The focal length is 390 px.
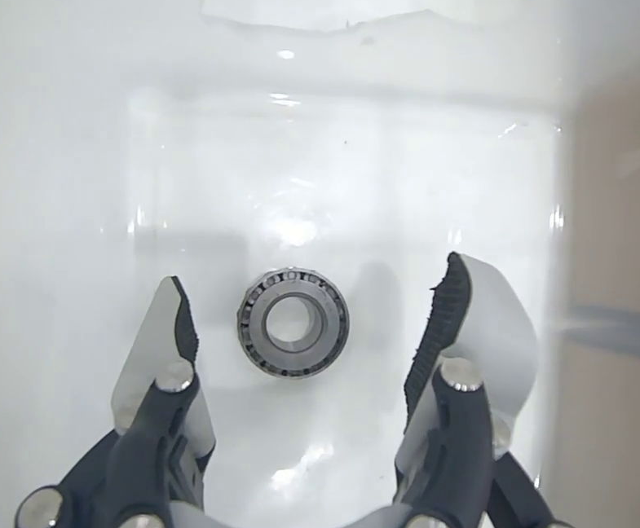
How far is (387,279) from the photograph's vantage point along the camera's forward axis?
0.499 ft

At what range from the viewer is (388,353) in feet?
0.504

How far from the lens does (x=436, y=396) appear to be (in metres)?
0.079

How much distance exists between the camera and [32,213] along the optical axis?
0.126 metres

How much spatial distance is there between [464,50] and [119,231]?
0.481 ft

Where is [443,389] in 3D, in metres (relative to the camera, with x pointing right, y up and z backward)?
(0.025, -0.025, -0.079)

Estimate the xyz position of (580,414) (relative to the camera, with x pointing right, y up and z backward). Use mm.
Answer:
(101, -59, -149)

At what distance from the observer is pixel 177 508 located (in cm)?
6.0

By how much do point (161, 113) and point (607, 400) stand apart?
19.0cm

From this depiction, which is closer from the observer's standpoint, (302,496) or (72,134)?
(72,134)

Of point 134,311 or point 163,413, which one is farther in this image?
point 134,311

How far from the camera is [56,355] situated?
129mm

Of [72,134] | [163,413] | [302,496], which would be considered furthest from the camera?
[302,496]

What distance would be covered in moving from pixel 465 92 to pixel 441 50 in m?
0.019

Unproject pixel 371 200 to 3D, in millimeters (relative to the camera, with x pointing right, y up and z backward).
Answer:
(18, 24, -149)

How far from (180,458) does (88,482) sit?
18 mm

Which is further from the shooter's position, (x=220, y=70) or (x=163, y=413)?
(x=220, y=70)

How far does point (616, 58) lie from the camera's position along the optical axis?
0.138 metres

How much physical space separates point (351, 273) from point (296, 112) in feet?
0.206

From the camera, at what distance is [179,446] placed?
0.073 meters

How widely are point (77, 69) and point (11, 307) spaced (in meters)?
0.085

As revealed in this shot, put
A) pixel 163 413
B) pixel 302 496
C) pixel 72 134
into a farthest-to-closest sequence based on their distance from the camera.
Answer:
1. pixel 302 496
2. pixel 72 134
3. pixel 163 413

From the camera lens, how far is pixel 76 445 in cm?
13.3
